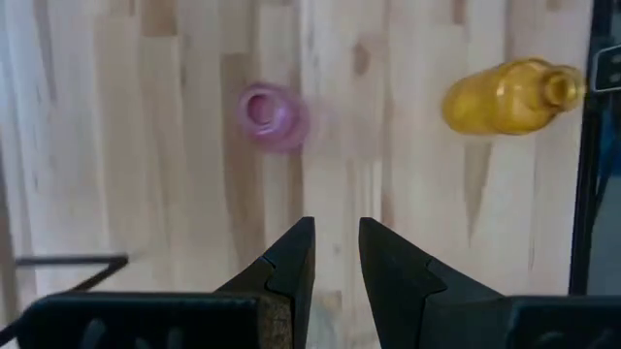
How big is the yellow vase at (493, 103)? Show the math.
Real size: about 13.2 cm
Opposite edges: (443, 115), (583, 82)
Size in the image = sqrt((583 - 443)^2 + (115 - 82)^2) = 144 px
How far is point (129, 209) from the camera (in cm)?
35.5
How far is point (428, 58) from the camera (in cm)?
34.3
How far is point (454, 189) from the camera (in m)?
0.36
